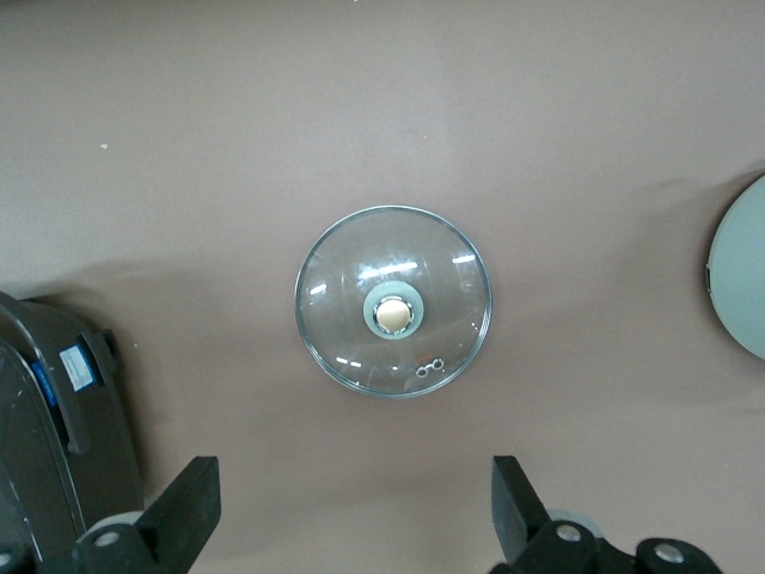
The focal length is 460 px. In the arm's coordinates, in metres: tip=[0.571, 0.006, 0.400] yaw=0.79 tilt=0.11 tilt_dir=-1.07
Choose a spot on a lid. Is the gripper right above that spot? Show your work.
Lid: at (395, 293)
Where the gripper would land: (387, 283)
Error right in the picture: about 0.009 m
Error up in the picture: about -0.009 m
Picture right, in the arm's axes = (cos(yaw), sin(yaw)) = (cos(0.79), sin(0.79)) = (0.704, 0.710)
Picture up, in the arm's axes = (-sin(yaw), cos(yaw)) = (-0.710, 0.704)
Move = error right * picture right + error up * picture up = 0.009 * (0.704, 0.710) + (-0.009) * (-0.710, 0.704) = (0.013, 0.000) m
Target = tip + move = (0.571, 0.006) + (0.013, 0.000) = (0.584, 0.006) m
Distance to move = sqrt(0.013^2 + 0.000^2) = 0.013 m
Lined up (within 0.02 m)? 0.013 < 0.02, so yes
